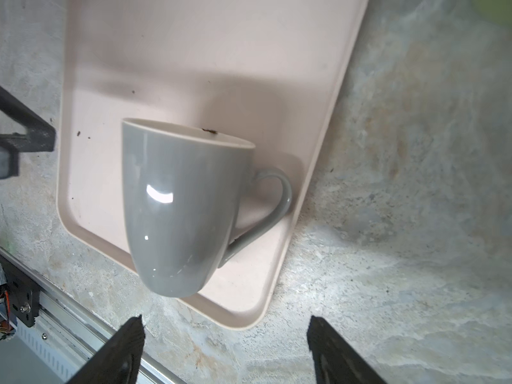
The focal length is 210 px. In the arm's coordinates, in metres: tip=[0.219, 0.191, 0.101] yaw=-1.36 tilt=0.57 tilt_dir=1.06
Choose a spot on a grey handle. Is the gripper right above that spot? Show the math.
Grey handle: pixel (245, 239)
Where the gripper would land: (268, 263)
Offset right in the image: about -0.017 m
Offset up in the image: about 0.019 m
Image right, in the arm's axes = (cos(yaw), sin(yaw)) = (cos(-1.36), sin(-1.36)) = (0.209, -0.978)
Image up, in the arm's axes = (-sin(yaw), cos(yaw)) = (0.978, 0.209)
Move = offset right * image right + offset up * image up = -0.017 * (0.209, -0.978) + 0.019 * (0.978, 0.209) = (0.015, 0.021) m
Target = tip + move = (0.219, 0.191) + (0.015, 0.021) = (0.234, 0.212) m
Length of the move = sqrt(0.015^2 + 0.021^2) = 0.026 m
Lined up (within 0.02 m)? 0.026 >= 0.02, so no
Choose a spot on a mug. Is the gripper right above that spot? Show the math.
Mug: pixel (188, 168)
Where the gripper would land: (268, 263)
Offset right in the image: about -0.024 m
Offset up in the image: about 0.066 m
Image right, in the arm's axes = (cos(yaw), sin(yaw)) = (cos(-1.36), sin(-1.36)) = (0.209, -0.978)
Image up, in the arm's axes = (-sin(yaw), cos(yaw)) = (0.978, 0.209)
Move = offset right * image right + offset up * image up = -0.024 * (0.209, -0.978) + 0.066 * (0.978, 0.209) = (0.060, 0.037) m
Target = tip + move = (0.219, 0.191) + (0.060, 0.037) = (0.279, 0.228) m
Length of the move = sqrt(0.060^2 + 0.037^2) = 0.070 m
Lined up (within 0.02 m)? 0.070 >= 0.02, so no
